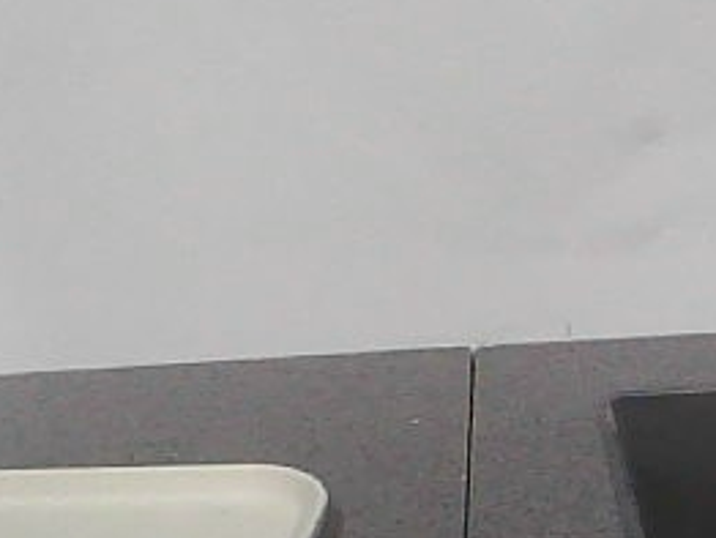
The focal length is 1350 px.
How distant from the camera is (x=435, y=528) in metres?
0.48

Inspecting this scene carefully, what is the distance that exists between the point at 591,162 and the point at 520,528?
0.807ft

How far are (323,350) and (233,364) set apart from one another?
0.05 m

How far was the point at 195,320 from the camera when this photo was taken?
0.70 meters

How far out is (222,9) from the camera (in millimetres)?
659

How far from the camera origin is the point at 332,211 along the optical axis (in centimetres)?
67.9

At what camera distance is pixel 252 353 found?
2.302 ft

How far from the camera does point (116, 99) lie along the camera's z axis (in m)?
0.67

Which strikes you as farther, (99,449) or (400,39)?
(400,39)

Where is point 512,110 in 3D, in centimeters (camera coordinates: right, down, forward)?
(7.5, -7.7, 65.9)

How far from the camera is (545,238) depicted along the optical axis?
67.4 cm

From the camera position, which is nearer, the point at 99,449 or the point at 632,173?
the point at 99,449

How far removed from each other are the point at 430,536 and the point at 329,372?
200mm

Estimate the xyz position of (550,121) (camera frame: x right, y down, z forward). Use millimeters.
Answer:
(94, -72, 659)

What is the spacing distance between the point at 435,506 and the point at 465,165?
222 millimetres

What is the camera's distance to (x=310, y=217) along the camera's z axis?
0.68 m

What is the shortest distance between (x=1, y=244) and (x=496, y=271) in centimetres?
25.1

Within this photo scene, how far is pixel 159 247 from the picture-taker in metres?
0.69

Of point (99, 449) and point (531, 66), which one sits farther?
point (531, 66)

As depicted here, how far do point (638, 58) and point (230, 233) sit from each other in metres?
0.22

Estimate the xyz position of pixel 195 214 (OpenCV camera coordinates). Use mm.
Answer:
(-82, -27, 685)
